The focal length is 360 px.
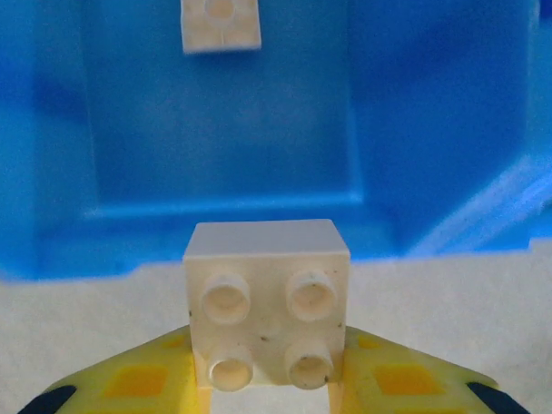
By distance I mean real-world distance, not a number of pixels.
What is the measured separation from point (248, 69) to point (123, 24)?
0.199ft

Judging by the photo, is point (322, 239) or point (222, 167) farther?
point (222, 167)

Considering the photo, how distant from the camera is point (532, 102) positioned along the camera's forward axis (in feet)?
0.227

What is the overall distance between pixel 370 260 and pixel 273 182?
0.215 ft

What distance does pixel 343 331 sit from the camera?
0.075 m

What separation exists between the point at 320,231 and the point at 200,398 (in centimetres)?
4.3

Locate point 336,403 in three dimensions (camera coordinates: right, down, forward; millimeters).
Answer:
(13, 43, 76)

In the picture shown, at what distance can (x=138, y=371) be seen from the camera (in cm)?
6.9

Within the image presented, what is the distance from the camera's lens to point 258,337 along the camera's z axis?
2.95 inches

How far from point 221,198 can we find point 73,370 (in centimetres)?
12.1

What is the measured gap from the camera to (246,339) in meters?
0.075

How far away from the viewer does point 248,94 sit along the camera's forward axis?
171mm

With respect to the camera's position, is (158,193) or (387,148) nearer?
(387,148)

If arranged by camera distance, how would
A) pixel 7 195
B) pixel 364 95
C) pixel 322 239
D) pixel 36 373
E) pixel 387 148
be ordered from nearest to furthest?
1. pixel 322 239
2. pixel 7 195
3. pixel 387 148
4. pixel 364 95
5. pixel 36 373

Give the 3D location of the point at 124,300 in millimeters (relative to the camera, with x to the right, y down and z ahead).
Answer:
(-78, 48, 180)

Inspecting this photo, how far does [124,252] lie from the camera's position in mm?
120

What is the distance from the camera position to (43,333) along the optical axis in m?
0.178
